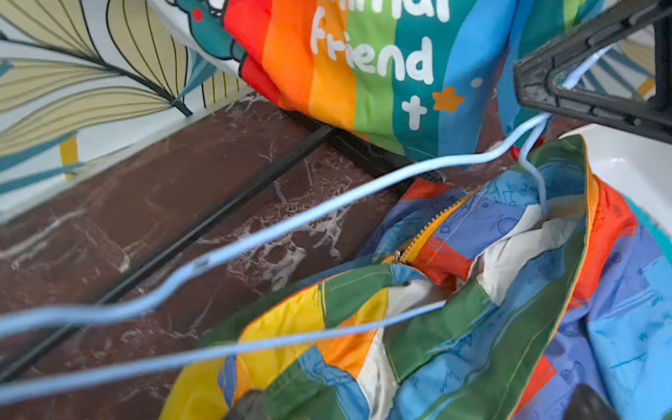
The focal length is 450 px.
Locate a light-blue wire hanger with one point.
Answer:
(206, 264)

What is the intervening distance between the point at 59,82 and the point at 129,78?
0.08 metres

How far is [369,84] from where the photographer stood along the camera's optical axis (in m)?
0.31

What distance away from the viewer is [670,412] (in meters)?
0.24

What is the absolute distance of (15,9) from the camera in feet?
1.70

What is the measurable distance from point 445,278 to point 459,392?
0.06 meters

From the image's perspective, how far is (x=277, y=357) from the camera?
0.941 ft

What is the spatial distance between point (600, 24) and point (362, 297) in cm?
20.8

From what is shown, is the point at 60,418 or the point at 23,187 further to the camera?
the point at 23,187

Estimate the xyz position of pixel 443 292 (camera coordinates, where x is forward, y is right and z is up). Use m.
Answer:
(0.298, 0.072, -0.050)

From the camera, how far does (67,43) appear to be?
1.862 feet

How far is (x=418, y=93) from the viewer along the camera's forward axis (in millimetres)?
292

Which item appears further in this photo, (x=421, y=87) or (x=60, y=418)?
(x=60, y=418)

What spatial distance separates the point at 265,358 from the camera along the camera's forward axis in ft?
0.93

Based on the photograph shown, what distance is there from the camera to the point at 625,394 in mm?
244

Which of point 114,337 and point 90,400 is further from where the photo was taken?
point 114,337

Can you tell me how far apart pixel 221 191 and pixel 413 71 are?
0.38m

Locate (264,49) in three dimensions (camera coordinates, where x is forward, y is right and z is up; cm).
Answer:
(34.9, -5.2, 11.6)
